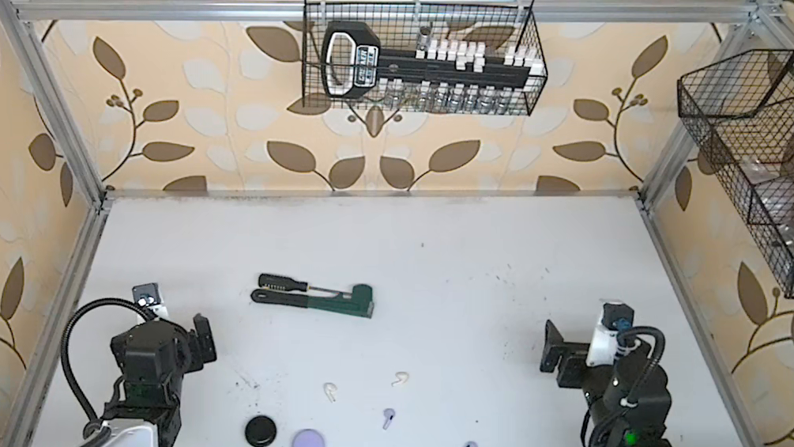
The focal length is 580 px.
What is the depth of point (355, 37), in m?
0.817
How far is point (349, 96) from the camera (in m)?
0.896
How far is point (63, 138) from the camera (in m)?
1.136
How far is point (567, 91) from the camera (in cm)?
106.0
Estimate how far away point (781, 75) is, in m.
0.846
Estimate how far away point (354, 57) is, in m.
0.845
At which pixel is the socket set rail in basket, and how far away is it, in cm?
(438, 71), 84.6 cm
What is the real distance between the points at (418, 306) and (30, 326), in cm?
66.5
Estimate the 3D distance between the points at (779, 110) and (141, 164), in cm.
111.9
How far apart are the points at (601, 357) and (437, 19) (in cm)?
56.9
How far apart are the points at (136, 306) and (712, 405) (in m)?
0.908
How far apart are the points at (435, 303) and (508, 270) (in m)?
0.166
